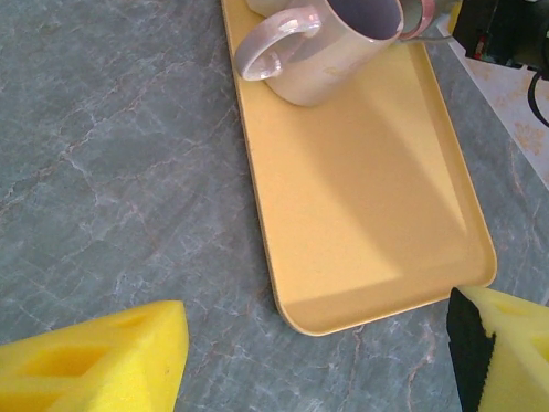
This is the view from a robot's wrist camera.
(1) Picture the gripper moving 400 millimetres forward the way it points: would its fingertips end up past the mug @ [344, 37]?
Solution: yes
(2) Straight-line check: does the yellow plastic tray @ [373, 224] lie more than 800 millimetres from the fingertips?
Solution: no
(3) Does the mug sit farther than 10 millimetres from the gripper's aim axis?
Solution: yes
